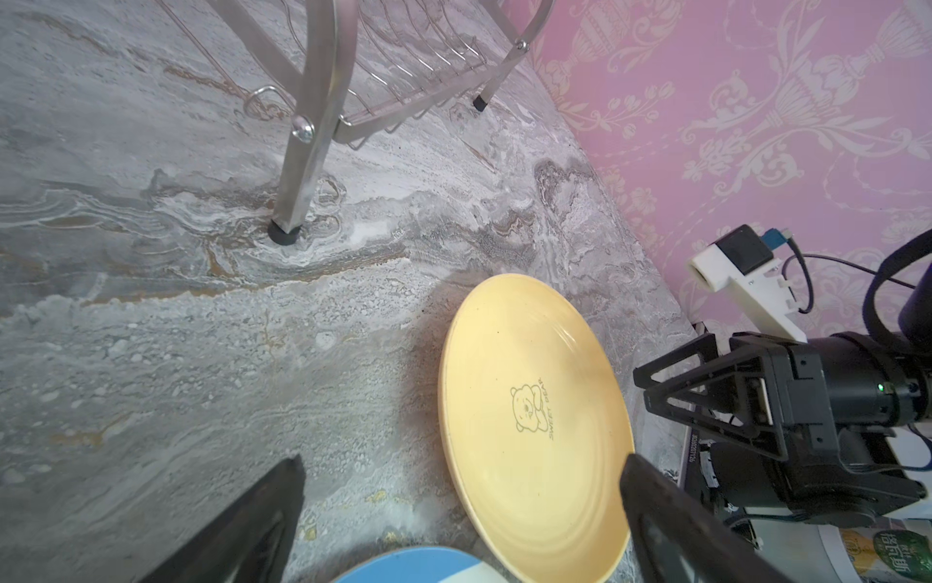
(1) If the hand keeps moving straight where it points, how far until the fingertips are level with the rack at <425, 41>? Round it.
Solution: 16 inches
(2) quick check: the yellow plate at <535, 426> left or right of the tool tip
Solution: right
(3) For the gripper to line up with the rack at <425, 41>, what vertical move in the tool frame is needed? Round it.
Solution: up 6 inches
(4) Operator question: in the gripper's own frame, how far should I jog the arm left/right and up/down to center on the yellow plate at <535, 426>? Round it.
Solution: right 2 inches, down 5 inches
